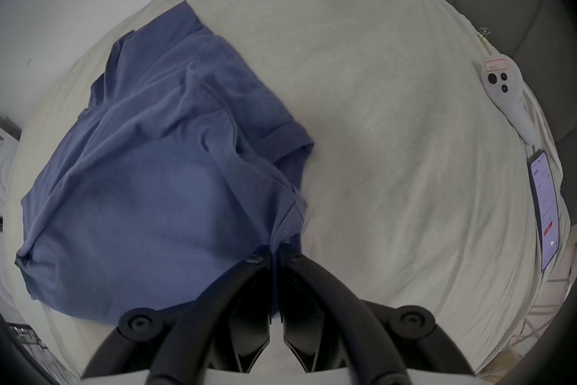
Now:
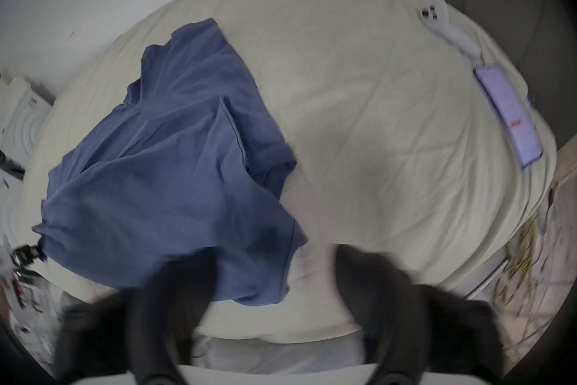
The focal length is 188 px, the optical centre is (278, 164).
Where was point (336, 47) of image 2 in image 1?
[419, 173]
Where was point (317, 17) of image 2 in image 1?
[372, 79]
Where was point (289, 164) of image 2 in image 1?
moved
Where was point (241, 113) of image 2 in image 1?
moved
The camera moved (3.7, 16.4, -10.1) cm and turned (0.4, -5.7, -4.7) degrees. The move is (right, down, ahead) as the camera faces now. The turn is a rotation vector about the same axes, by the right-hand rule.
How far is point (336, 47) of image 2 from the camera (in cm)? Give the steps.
In image 1: (419, 173)
Lens distortion: too large to triangulate
Depth ≈ 20.2 cm
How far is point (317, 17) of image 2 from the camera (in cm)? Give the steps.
In image 1: (372, 79)
Lens distortion: too large to triangulate
Depth ≈ 23.1 cm
